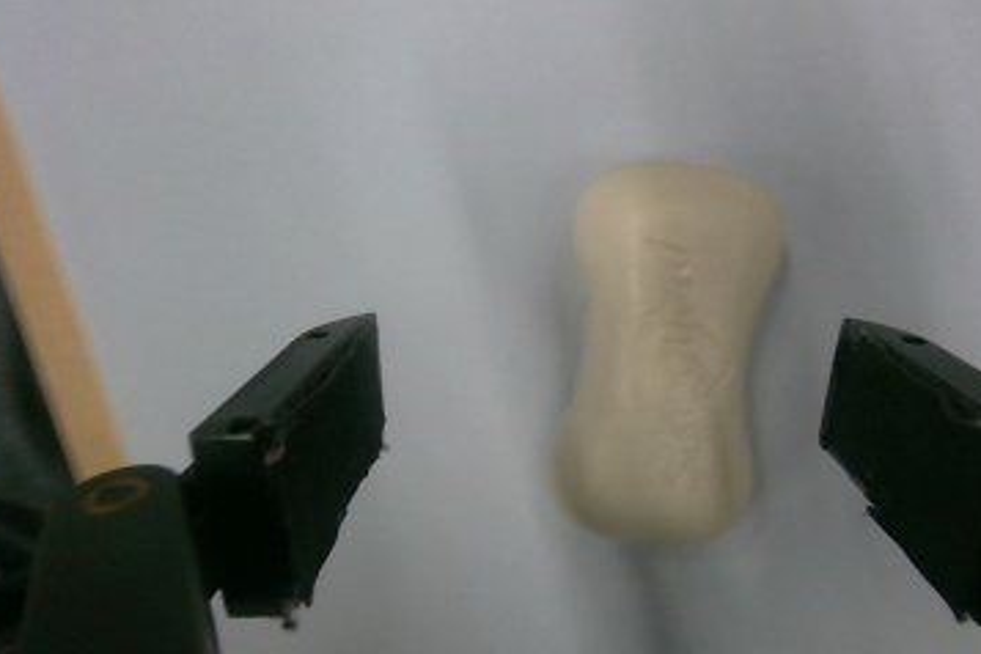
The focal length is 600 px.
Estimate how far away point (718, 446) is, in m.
0.14
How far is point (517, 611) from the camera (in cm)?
17.8
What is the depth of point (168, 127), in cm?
16.8
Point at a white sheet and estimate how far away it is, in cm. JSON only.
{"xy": [375, 130], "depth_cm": 16.7}
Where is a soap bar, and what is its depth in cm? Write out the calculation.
Position in the image: (674, 353)
Edge pixels: (650, 544), (687, 163)
Size in pixels = sqrt((687 - 650)**2 + (544 - 163)**2) = 383 px
True size ~ 9.5 cm
Depth = focal length * true size / size in pixels = 600 * 9.5 / 383 = 14.9 cm
